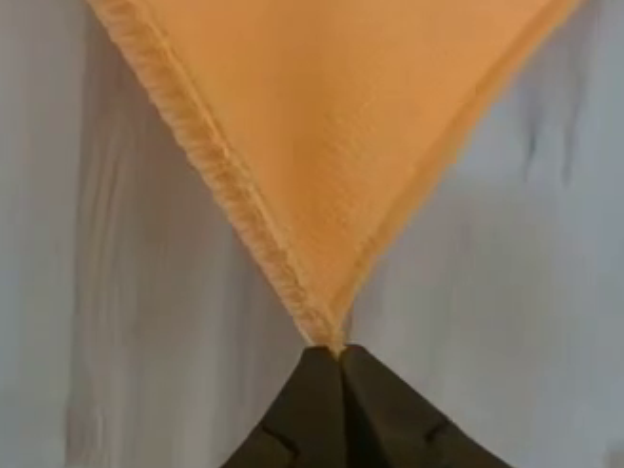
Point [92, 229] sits 0.166 meters from the camera.
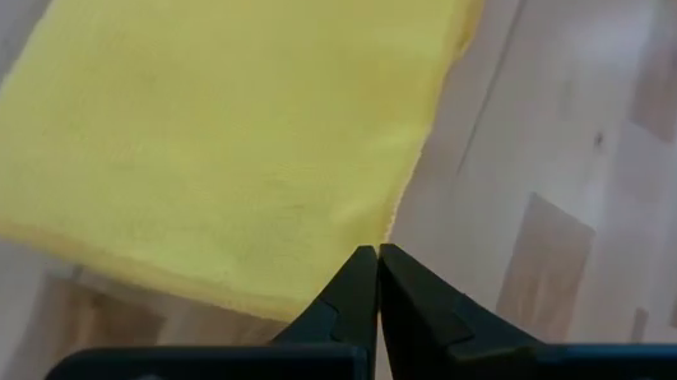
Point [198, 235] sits 0.146 meters from the camera.
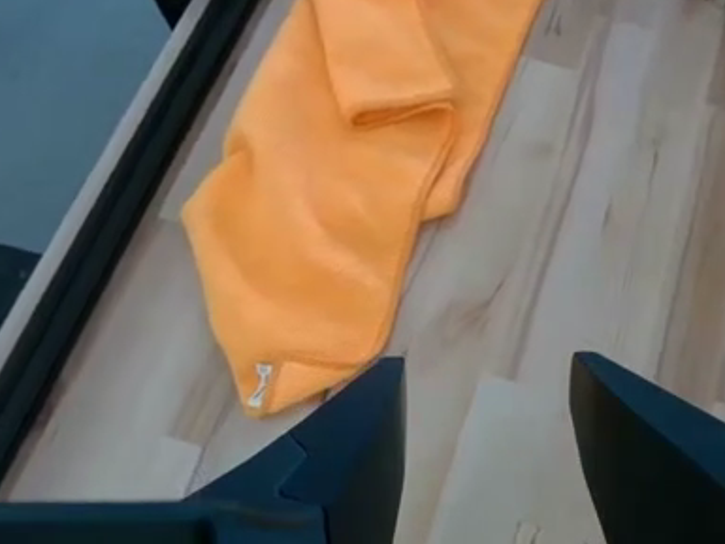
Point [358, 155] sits 0.379 meters from the camera.
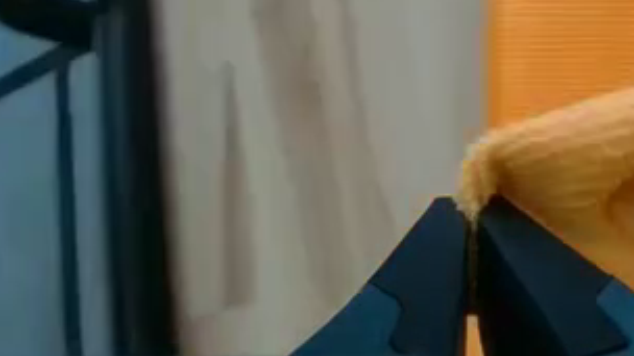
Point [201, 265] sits 0.301 meters from the camera.
